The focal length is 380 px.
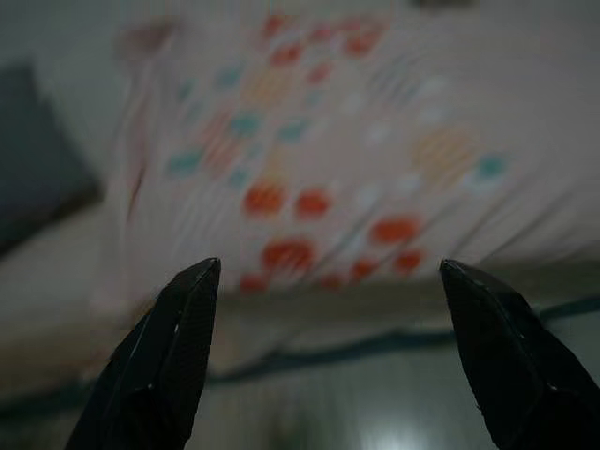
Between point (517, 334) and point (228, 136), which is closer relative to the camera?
point (517, 334)

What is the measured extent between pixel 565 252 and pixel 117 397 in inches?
15.88

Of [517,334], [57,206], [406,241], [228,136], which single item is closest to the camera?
[517,334]

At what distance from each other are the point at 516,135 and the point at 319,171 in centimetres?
18.5

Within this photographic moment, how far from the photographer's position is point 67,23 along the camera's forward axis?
0.868m

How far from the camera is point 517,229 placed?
1.097 feet

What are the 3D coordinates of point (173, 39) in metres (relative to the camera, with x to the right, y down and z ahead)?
(-0.151, -0.219, 0.469)

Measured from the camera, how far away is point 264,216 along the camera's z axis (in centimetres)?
34.6

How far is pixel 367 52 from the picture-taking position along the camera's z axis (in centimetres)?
41.0

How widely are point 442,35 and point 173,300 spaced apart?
456 mm

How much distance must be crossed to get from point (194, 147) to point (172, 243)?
0.099 m

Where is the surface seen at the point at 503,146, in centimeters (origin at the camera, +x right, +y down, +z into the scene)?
(18.9, -6.5, 34.6)

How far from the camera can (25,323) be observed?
452mm

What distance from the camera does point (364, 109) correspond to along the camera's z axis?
37.5 centimetres

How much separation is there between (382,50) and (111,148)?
0.337 metres

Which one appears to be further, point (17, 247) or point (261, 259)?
point (17, 247)

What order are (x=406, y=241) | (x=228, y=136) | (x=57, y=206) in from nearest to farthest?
(x=406, y=241) < (x=228, y=136) < (x=57, y=206)

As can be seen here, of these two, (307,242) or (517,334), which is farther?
(307,242)

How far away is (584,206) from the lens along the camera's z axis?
1.103 ft

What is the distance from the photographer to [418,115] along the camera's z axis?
1.202 ft

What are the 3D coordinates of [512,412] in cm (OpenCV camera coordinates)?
(4.4, 4.0, 7.6)

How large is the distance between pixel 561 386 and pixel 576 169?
13.74 inches

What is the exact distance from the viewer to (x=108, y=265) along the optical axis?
39.3cm
